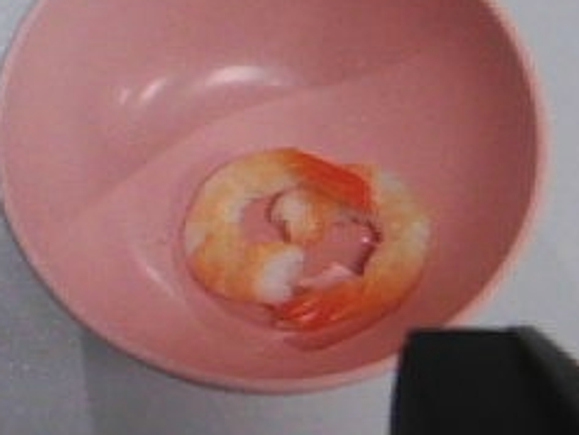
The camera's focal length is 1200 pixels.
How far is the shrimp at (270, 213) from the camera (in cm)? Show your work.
Real span ≈ 4.7 cm
Edge pixels: (208, 287), (319, 157)
Apparent span = √((319 - 208)² + (287 - 157)²) = 171 px
Distance = focal length × real span / apparent span = 1200 × 4.7 / 171 = 33.0 cm
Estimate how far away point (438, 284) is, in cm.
30.1
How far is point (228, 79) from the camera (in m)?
0.346
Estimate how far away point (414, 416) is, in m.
0.105
